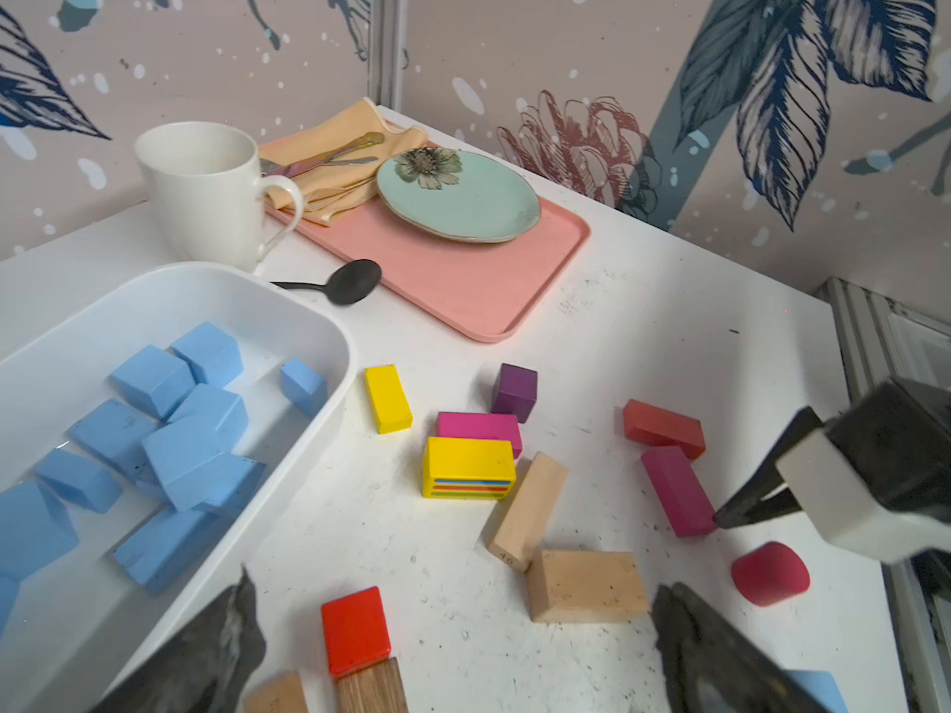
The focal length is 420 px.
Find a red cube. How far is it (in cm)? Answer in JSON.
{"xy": [354, 616], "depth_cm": 20.9}
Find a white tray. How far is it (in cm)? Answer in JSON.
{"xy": [87, 625], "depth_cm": 21.1}
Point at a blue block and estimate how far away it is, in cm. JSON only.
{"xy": [15, 531], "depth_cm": 20.6}
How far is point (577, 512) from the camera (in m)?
0.296
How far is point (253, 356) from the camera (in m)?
0.325
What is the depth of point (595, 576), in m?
0.241
